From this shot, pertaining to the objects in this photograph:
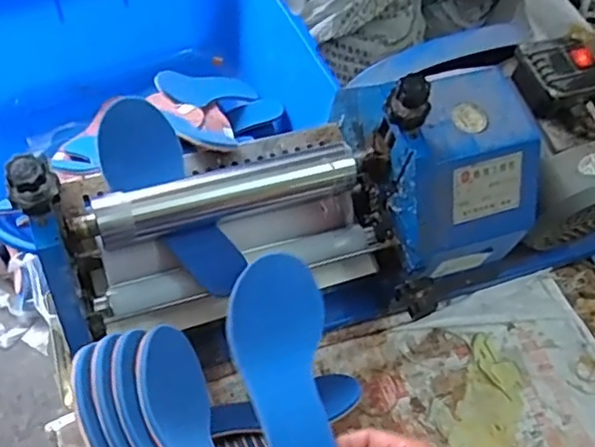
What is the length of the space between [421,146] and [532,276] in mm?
313

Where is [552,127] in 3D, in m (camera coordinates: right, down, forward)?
(0.282, -0.102, 0.729)

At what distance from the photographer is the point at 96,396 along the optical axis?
0.432 meters

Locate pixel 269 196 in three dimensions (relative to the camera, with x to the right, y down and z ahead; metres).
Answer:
(-0.029, -0.025, 0.629)

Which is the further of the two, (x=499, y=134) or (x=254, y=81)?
(x=254, y=81)

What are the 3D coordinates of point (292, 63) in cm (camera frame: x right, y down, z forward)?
(-1.2, -27.4, 113.4)

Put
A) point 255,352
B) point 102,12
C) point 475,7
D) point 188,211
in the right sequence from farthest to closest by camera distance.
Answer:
point 475,7
point 102,12
point 188,211
point 255,352

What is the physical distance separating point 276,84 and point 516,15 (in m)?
0.693

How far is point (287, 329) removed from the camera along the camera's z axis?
0.536 meters

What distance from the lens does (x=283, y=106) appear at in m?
1.147

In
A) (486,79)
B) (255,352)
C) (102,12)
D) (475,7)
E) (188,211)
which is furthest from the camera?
(475,7)

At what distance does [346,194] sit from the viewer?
0.672 meters

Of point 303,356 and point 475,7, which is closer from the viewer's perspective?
point 303,356

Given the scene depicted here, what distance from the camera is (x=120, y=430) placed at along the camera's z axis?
1.392 ft

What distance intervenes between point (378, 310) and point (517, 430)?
212mm

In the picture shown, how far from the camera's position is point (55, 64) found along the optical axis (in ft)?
3.773

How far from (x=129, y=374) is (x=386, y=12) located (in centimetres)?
130.7

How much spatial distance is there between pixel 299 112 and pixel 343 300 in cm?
49.7

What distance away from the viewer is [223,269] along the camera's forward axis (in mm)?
612

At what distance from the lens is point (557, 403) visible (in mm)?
744

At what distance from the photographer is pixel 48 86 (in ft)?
3.789

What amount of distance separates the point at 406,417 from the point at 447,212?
0.244 metres
